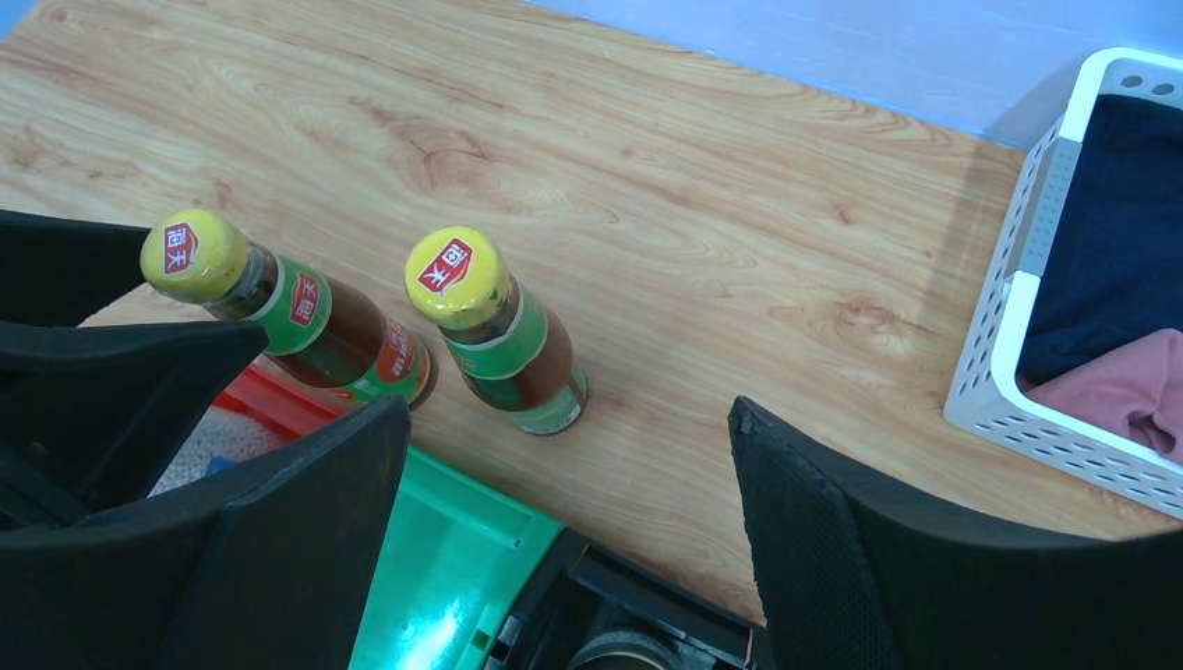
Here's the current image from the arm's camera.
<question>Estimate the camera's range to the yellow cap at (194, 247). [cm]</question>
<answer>20.4 centimeters</answer>
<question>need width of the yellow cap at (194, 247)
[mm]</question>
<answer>33 millimeters</answer>
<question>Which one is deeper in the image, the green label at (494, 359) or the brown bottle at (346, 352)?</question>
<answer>the brown bottle</answer>
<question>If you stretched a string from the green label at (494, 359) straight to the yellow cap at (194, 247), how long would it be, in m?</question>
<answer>0.110 meters</answer>
